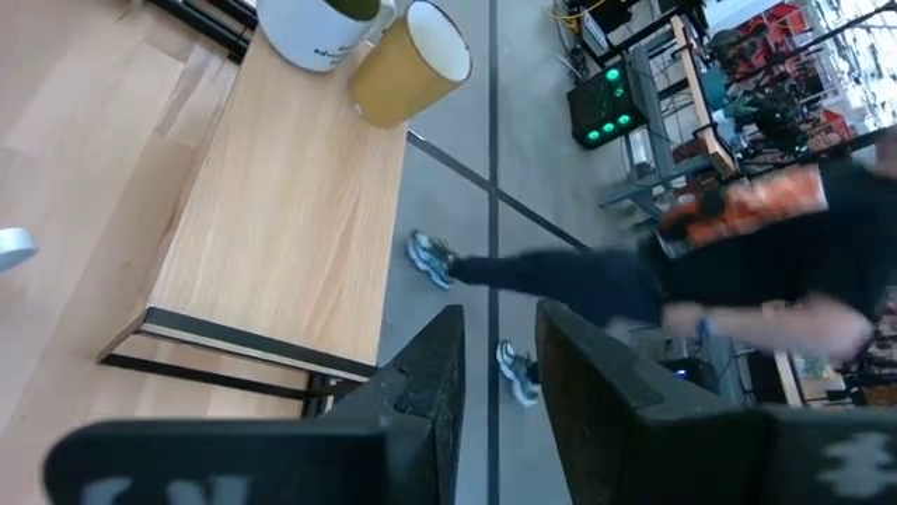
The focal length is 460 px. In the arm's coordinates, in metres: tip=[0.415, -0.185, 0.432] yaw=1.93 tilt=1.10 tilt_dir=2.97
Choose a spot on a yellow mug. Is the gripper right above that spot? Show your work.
Yellow mug: at (415, 68)
Where the gripper would land: (96, 454)
Error right in the image ≈ 0.110 m
Error up in the image ≈ 0.343 m
Image right, in the arm's axes = (cos(yaw), sin(yaw)) = (cos(1.93), sin(1.93)) = (-0.352, 0.936)
Image up, in the arm's axes = (-sin(yaw), cos(yaw)) = (-0.936, -0.352)
Move = error right · image right + error up · image up = 0.110 · (-0.352, 0.936) + 0.343 · (-0.936, -0.352) = (-0.360, -0.018) m
Target = tip + move = (0.415, -0.185) + (-0.360, -0.018) = (0.055, -0.203) m
Distance to move = √((-0.360)² + (-0.018)²) = 0.360 m
Lined up (within 0.02 m)? 0.360 ≥ 0.02, so no
